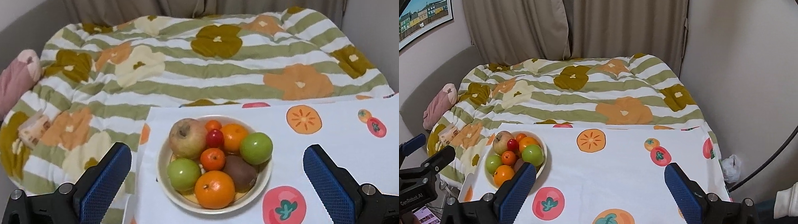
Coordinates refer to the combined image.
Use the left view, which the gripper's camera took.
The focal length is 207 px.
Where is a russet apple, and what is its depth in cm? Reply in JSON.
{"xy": [186, 138], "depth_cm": 33.1}
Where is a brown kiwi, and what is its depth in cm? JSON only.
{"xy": [240, 177], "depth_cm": 29.7}
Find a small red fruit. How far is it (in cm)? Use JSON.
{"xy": [214, 138], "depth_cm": 32.8}
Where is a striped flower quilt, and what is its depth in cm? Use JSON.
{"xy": [212, 68], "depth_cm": 88.7}
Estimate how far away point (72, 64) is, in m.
0.882
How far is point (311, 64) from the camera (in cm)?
84.4
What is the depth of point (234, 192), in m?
0.279
